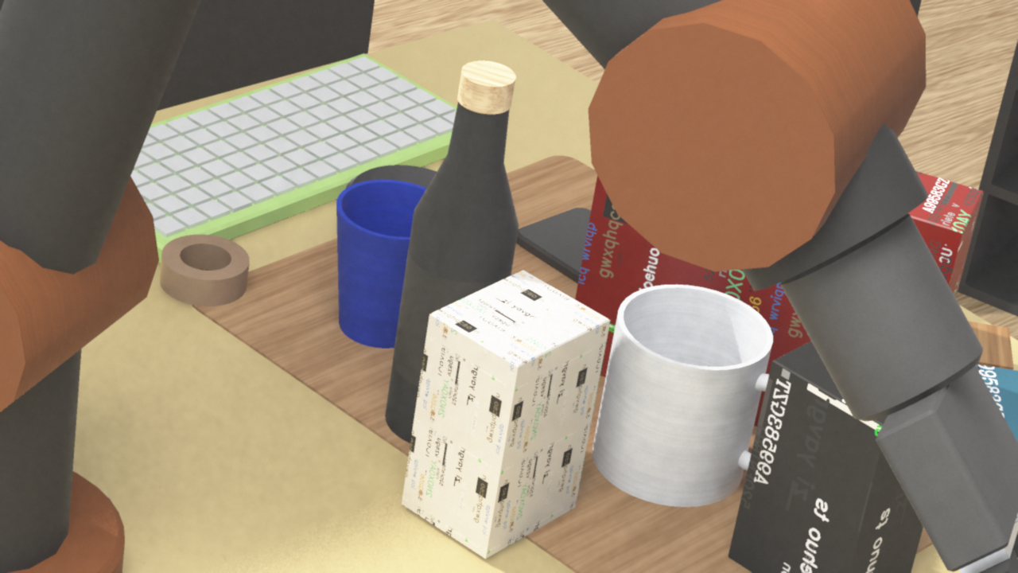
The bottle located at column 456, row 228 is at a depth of 153 centimetres.
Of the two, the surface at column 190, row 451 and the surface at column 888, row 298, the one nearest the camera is the surface at column 888, row 298.
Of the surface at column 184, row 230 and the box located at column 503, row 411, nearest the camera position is the box located at column 503, row 411.
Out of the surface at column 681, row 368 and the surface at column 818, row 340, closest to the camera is the surface at column 818, row 340.
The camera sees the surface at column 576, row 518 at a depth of 156 centimetres.
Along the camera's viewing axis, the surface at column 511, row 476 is 150 centimetres out.
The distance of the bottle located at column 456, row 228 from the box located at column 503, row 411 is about 12 centimetres.
